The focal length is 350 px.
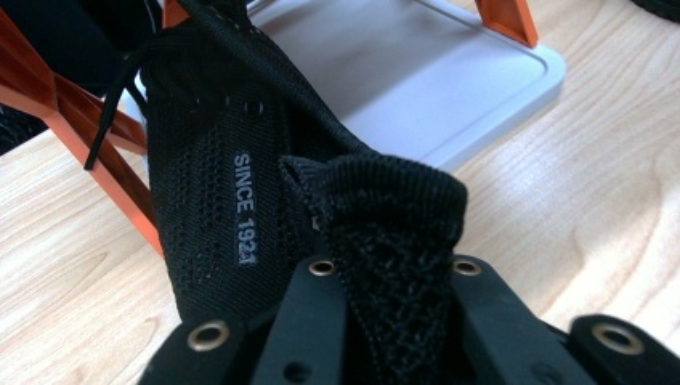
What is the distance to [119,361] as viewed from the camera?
6.78 inches

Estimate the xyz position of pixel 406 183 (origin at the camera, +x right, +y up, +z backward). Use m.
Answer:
(0.013, 0.002, -0.068)

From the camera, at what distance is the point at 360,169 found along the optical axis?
0.228ft

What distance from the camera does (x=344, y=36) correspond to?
0.883 ft

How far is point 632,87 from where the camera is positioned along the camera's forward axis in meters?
0.19

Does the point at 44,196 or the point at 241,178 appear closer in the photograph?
the point at 241,178

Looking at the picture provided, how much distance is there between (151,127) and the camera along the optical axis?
0.16 m

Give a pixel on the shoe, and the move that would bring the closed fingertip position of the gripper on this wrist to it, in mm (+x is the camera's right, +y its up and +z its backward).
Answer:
[217, 161], offset (-57, 20, -20)

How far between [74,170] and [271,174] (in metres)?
0.23

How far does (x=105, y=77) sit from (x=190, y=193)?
1520mm

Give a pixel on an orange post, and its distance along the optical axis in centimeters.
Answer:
(108, 177), 15.9 centimeters

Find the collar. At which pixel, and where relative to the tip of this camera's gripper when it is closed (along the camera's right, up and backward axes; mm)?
(388, 268), offset (0, -7, 46)

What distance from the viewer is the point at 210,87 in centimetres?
15.2

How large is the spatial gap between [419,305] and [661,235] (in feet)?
0.48

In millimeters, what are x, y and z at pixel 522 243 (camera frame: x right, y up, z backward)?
(83, -23, -158)

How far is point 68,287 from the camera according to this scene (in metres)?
0.20

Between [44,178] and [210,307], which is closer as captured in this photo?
[210,307]

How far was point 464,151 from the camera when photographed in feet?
0.62

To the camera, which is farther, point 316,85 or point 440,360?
point 316,85

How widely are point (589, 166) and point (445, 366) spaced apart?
0.503ft
